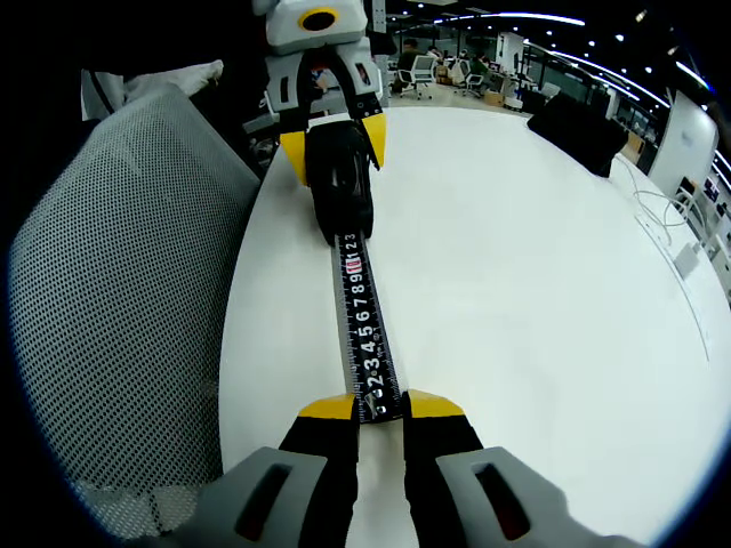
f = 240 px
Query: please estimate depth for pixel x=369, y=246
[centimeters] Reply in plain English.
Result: Measured from the camera, pixel x=369, y=246 is 19 cm away.
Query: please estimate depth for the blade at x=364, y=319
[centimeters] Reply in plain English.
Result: Measured from the camera, the blade at x=364, y=319 is 14 cm away.
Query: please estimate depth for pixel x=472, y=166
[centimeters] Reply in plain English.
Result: Measured from the camera, pixel x=472, y=166 is 27 cm away.
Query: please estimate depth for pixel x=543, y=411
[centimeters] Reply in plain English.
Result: Measured from the camera, pixel x=543, y=411 is 11 cm away.
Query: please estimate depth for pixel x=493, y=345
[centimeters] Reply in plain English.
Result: Measured from the camera, pixel x=493, y=345 is 14 cm away.
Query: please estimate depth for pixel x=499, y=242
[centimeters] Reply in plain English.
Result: Measured from the camera, pixel x=499, y=242 is 19 cm away.
